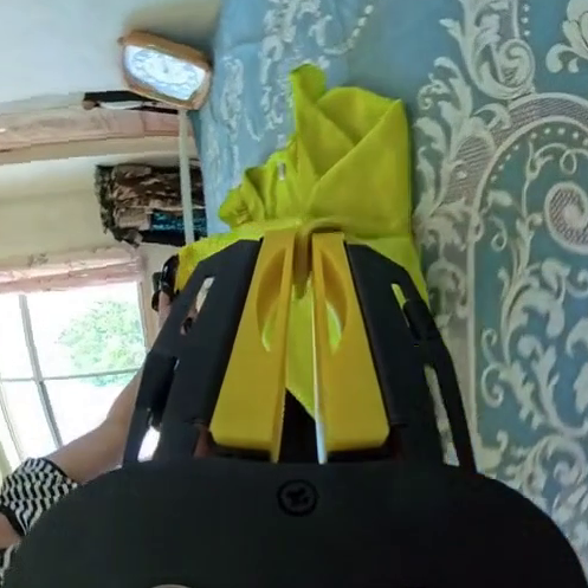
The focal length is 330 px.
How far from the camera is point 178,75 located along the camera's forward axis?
926mm

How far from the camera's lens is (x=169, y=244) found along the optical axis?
2.754 m

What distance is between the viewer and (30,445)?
3.036 metres

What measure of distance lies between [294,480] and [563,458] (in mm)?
166

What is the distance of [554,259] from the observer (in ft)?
0.421

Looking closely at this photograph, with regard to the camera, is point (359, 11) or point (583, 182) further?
point (359, 11)

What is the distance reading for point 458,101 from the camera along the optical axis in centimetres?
16.1

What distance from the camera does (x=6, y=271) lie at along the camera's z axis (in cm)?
244.1

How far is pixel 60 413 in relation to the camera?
311.3cm

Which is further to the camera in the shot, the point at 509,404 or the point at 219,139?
the point at 219,139

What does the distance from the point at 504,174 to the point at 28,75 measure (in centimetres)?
146.1

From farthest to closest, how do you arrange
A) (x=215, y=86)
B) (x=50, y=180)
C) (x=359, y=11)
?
(x=50, y=180)
(x=215, y=86)
(x=359, y=11)

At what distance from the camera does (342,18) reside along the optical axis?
249 millimetres

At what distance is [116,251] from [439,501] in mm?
3242

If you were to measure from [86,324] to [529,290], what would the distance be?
3670mm

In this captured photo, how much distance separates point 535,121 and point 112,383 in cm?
391.0

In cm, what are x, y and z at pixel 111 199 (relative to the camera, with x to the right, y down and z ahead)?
(-133.8, -65.1, 213.9)

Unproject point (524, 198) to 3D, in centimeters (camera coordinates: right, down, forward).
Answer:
(11.7, -4.4, 13.8)

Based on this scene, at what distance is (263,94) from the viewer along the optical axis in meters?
0.492

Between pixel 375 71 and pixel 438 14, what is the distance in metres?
0.080

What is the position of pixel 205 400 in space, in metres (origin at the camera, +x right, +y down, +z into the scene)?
(-0.019, 0.023, 0.068)

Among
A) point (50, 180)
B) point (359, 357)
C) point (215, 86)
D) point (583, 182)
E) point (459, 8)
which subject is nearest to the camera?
point (359, 357)
